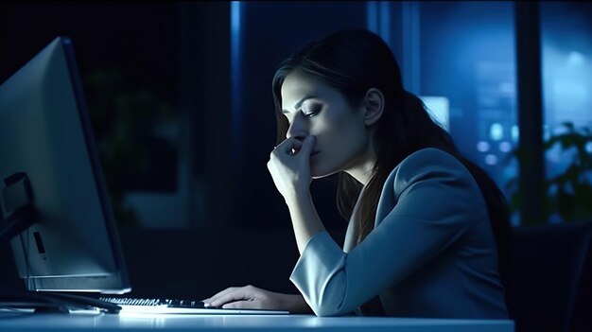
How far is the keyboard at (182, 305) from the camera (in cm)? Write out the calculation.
Endpoints: (115, 304), (289, 312)
Real size ~ 27.7 cm
Apparent size = sqrt((289 - 115)**2 + (312 - 304)**2) = 174 px
Focal length ~ 1510 px
Depth = focal length * real size / apparent size = 1510 * 27.7 / 174 = 240.4 cm
